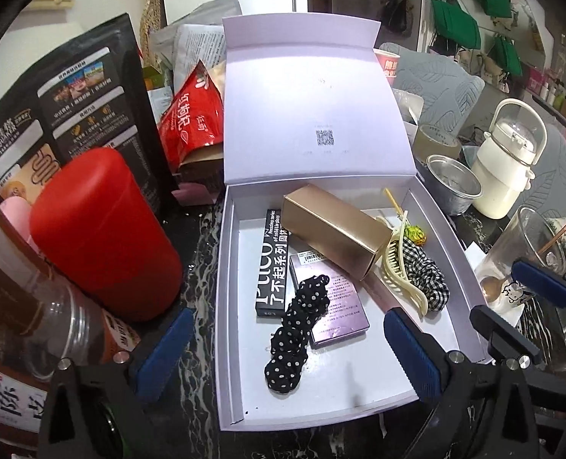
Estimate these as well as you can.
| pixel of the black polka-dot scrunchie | <295, 325> |
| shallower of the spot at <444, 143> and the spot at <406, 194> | spot at <406, 194> |
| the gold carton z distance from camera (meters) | 0.192 |
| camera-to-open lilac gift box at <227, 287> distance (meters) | 0.183 |
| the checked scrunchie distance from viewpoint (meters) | 0.178 |
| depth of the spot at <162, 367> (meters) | 0.072 |
